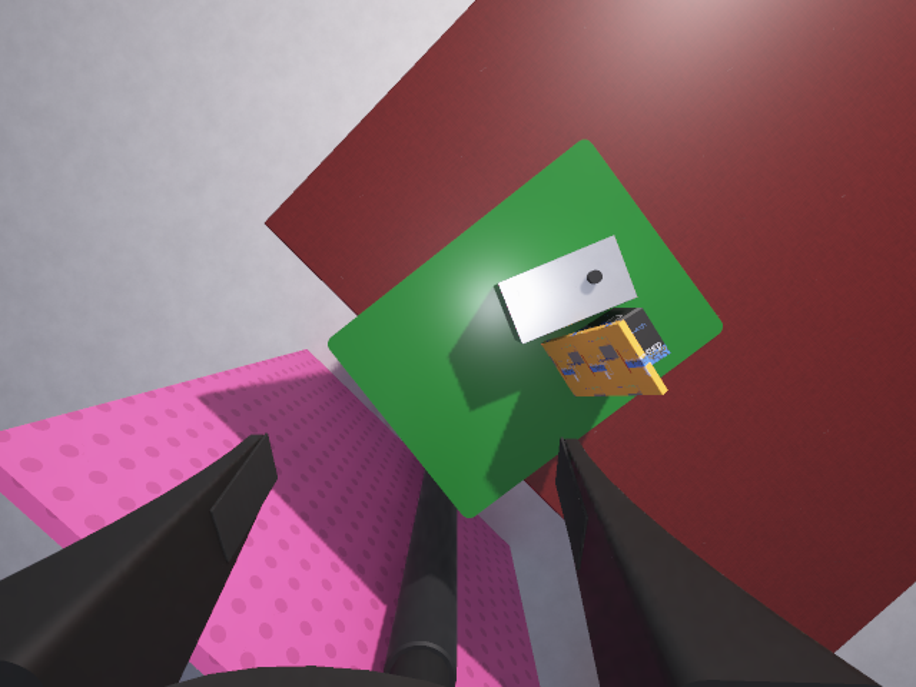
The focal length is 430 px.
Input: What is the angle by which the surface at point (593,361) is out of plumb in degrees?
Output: roughly 22°
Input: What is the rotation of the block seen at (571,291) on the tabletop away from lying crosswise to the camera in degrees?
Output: roughly 22°
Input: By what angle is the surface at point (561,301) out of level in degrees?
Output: roughly 0°
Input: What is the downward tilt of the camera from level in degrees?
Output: roughly 85°
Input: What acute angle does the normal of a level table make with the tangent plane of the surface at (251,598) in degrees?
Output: roughly 0°
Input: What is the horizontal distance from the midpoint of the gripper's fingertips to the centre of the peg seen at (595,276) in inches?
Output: roughly 7in
